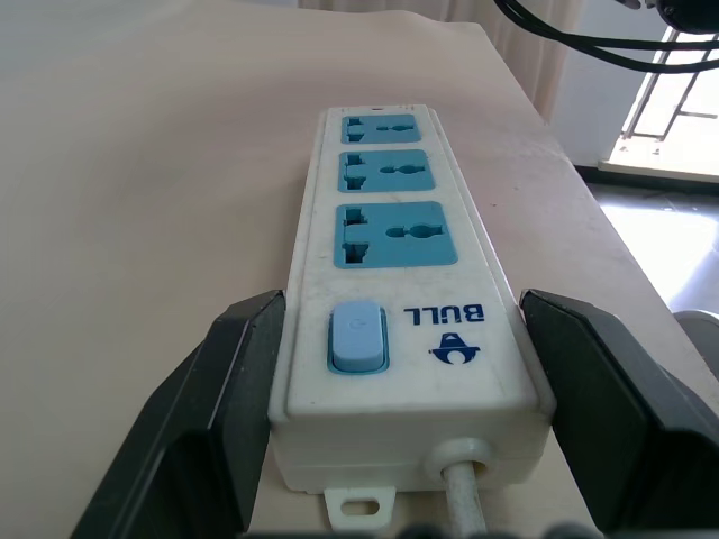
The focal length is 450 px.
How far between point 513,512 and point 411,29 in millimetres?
519

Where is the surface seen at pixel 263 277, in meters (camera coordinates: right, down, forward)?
(-0.036, 0.002, 0.166)

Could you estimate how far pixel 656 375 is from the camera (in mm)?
65

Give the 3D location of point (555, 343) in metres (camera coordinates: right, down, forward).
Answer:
(0.038, 0.014, 0.086)

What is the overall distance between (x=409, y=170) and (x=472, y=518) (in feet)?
0.40

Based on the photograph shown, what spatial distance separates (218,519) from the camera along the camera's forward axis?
6.8 cm

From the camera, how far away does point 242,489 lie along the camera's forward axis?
6.9 cm

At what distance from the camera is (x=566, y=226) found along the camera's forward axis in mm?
203

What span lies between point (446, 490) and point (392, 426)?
19 mm

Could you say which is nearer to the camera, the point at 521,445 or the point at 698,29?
the point at 521,445

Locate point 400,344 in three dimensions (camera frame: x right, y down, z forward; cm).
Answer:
(0.9, 1.6, 9.6)

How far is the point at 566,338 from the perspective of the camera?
0.08 m

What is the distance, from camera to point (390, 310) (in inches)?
4.12

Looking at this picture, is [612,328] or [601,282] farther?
[601,282]

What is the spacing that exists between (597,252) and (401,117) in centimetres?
10.5

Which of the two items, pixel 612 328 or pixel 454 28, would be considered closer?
pixel 612 328

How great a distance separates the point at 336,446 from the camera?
3.53 inches

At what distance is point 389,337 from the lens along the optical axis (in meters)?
0.10

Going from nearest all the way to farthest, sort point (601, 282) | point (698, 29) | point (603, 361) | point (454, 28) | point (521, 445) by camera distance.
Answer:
point (603, 361) → point (521, 445) → point (601, 282) → point (698, 29) → point (454, 28)

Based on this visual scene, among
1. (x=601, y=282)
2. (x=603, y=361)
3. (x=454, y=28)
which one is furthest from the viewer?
(x=454, y=28)

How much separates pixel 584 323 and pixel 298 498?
2.93 inches

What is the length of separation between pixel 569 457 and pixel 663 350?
89 millimetres

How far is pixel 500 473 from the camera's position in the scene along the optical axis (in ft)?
0.32
